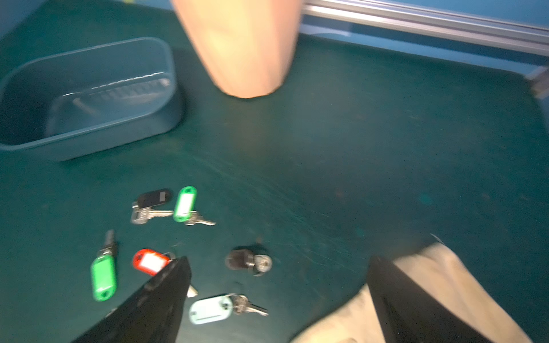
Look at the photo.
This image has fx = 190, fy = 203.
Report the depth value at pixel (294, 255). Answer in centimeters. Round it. 27
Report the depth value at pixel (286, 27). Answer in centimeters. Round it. 26
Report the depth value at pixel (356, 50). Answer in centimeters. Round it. 45
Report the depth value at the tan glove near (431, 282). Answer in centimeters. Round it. 24
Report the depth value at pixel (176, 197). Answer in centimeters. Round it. 30
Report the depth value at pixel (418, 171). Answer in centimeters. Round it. 32
